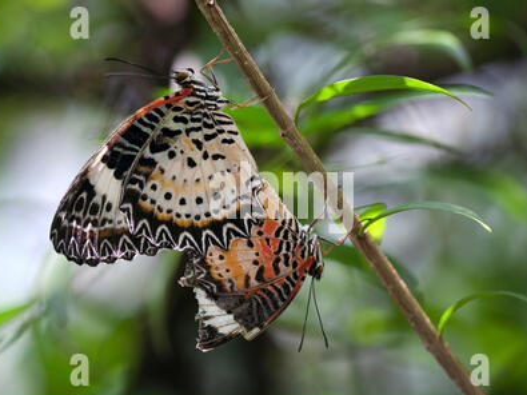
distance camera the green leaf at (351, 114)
24.6 centimeters.
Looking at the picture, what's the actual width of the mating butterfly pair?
5.5 centimeters.
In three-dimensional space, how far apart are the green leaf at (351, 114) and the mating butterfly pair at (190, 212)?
5.6 centimeters.
